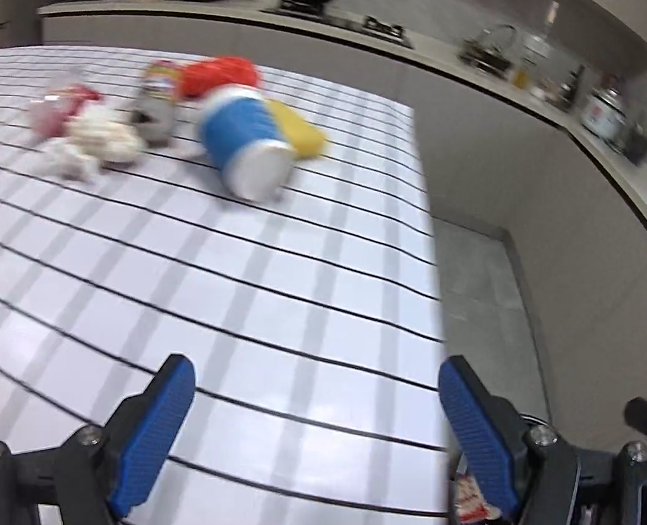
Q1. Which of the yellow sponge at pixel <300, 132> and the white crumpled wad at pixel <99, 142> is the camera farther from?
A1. Of the yellow sponge at pixel <300, 132> and the white crumpled wad at pixel <99, 142>, the more remote from the camera is the yellow sponge.

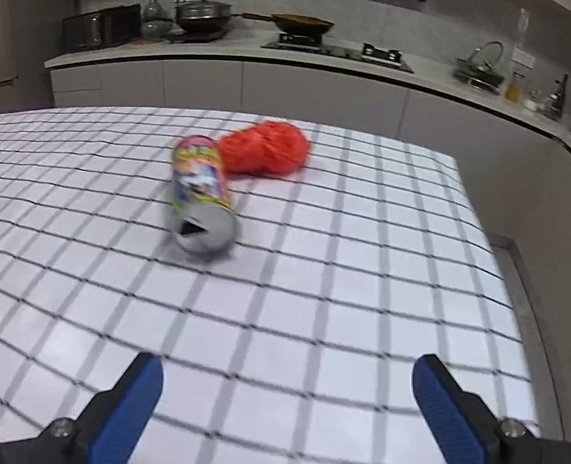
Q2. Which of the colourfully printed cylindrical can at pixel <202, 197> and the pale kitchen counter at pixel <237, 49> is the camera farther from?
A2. Of the colourfully printed cylindrical can at pixel <202, 197> and the pale kitchen counter at pixel <237, 49>, the more remote from the camera is the pale kitchen counter.

